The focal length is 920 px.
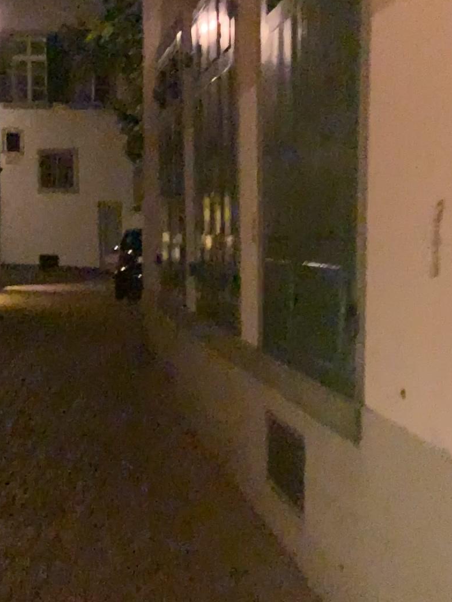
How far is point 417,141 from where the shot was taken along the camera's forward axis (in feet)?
8.81

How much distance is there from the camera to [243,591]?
3666 mm

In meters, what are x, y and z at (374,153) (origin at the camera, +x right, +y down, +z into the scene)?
(0.50, -0.50, 3.10)

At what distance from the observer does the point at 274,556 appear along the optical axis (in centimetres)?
404

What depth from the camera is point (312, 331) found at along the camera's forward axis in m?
3.87

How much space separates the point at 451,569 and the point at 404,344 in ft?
2.32

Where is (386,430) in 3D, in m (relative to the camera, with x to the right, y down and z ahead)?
(0.53, 0.43, 3.00)

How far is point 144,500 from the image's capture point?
4669 millimetres

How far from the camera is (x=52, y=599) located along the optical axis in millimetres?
3649

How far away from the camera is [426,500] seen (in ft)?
8.74

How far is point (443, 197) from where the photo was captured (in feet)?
8.25

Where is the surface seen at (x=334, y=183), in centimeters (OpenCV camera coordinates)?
(42, -45, 354)

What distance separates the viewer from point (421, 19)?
2643 mm
